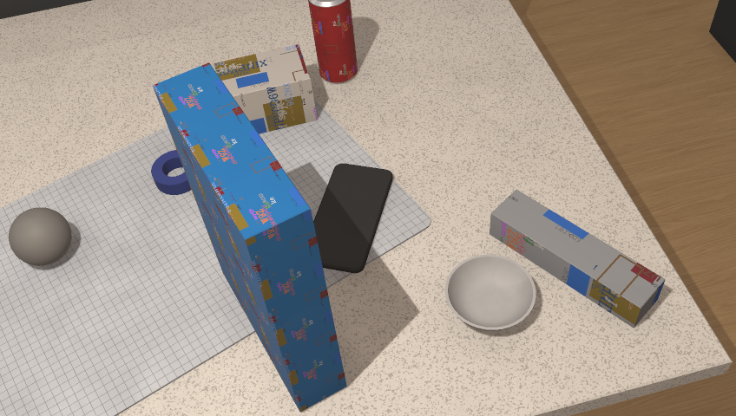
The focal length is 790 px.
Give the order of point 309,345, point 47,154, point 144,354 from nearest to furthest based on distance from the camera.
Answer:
1. point 309,345
2. point 144,354
3. point 47,154

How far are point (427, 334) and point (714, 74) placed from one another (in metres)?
1.410

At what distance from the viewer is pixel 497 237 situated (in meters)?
0.895

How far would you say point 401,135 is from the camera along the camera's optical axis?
101.5 cm

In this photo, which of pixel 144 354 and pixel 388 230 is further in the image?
pixel 388 230

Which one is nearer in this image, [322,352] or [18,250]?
[322,352]

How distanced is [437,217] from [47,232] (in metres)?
0.439

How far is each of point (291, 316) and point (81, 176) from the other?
47.9 cm

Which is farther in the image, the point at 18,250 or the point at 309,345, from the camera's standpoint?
the point at 18,250

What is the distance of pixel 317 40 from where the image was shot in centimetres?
103.7

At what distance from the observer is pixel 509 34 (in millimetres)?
1127

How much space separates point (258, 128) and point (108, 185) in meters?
0.201

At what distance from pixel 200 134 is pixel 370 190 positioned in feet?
1.126

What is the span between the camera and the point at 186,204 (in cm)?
96.3

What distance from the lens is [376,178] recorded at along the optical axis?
95.7cm

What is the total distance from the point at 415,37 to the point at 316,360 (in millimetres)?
574

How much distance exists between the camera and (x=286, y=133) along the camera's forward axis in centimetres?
102.8

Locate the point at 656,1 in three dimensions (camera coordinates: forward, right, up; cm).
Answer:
(210.9, 76.8, 55.1)

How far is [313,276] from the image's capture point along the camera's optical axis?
63.5 cm

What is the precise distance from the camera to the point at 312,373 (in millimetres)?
740

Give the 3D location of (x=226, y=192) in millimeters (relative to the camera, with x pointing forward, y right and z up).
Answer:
(591, -105, 11)

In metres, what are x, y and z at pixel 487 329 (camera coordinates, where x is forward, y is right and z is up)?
(0.796, 0.120, -0.122)

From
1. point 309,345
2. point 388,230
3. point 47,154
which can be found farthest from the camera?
point 47,154
